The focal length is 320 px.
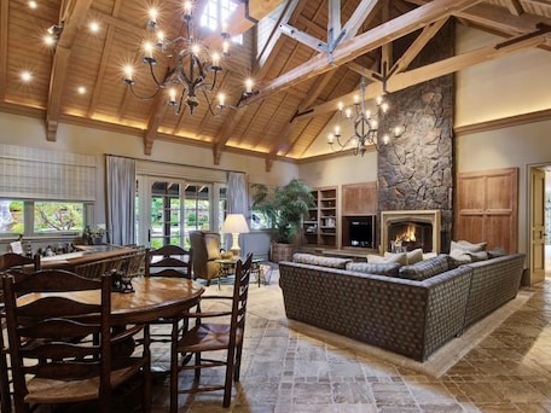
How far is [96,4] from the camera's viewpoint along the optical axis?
5.66 metres

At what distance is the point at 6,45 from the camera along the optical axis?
19.0ft

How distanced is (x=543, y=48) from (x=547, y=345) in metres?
5.54

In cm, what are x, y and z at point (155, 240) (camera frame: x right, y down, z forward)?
(-275, 83, 796)

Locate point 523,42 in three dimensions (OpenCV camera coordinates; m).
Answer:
(3.98, -2.62, 4.74)

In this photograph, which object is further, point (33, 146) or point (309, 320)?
point (33, 146)

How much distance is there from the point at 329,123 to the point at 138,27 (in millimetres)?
5547

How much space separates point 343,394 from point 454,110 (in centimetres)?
671

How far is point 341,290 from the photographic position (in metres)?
3.25

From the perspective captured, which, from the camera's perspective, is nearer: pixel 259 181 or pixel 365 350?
pixel 365 350

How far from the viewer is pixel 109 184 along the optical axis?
7.16 meters

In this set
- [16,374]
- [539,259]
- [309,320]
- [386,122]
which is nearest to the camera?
[16,374]

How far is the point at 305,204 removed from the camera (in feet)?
29.5

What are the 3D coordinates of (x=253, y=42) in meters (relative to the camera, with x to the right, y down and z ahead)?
(-0.45, -3.72, 7.61)

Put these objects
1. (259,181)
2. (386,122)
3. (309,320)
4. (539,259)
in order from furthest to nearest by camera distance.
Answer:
(259,181)
(386,122)
(539,259)
(309,320)

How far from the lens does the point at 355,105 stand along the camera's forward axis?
872cm

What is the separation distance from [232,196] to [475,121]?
243 inches

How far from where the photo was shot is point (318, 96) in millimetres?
8680

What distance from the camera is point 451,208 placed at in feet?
21.5

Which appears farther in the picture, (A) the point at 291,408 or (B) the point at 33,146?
(B) the point at 33,146

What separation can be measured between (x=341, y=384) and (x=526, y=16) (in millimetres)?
5900

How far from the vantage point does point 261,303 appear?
16.2 feet

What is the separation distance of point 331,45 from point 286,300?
13.7 ft
